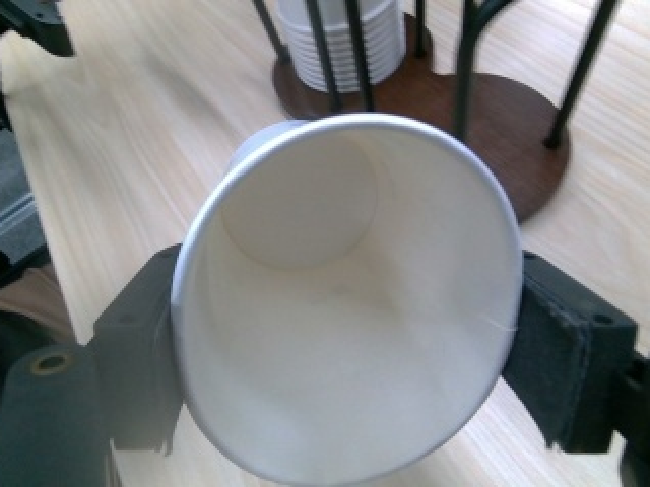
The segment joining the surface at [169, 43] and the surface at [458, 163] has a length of 0.36 meters.
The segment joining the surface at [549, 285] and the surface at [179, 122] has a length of 0.29 meters.
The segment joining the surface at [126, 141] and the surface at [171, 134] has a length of 0.04 meters.
